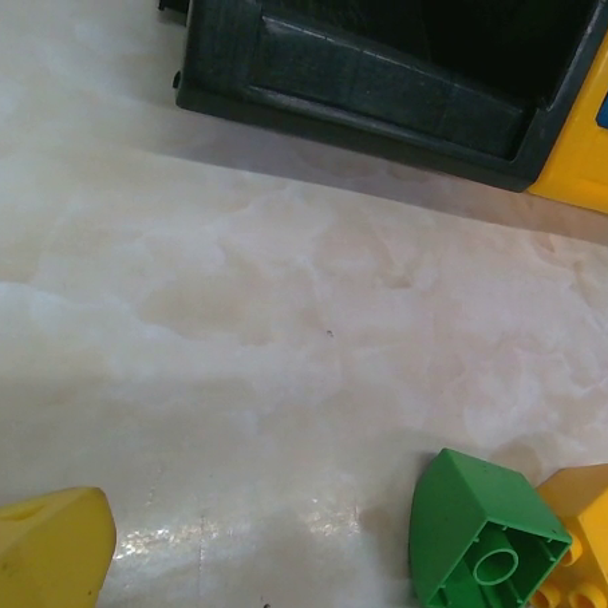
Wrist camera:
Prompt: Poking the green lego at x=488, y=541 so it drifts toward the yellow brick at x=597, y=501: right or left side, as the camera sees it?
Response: Left

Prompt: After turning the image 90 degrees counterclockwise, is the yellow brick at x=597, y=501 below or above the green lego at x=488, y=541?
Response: Above

